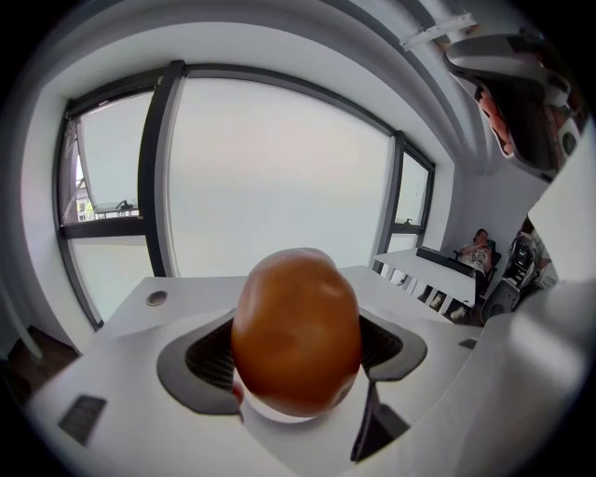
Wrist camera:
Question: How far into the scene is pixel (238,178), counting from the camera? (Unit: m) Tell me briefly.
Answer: From the viewpoint of this photo, pixel (238,178) is 0.683 m away.

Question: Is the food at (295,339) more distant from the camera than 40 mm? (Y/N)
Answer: Y.

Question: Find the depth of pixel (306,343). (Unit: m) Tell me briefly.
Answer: From where the picture was taken, pixel (306,343) is about 0.058 m away.

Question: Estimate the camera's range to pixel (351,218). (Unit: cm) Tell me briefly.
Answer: The distance between the lens and pixel (351,218) is 105.4 cm.

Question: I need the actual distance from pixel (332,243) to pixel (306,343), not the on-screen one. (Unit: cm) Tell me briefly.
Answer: The segment joining pixel (332,243) and pixel (306,343) has a length of 103.1 cm.

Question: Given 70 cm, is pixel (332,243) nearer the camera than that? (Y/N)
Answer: N.

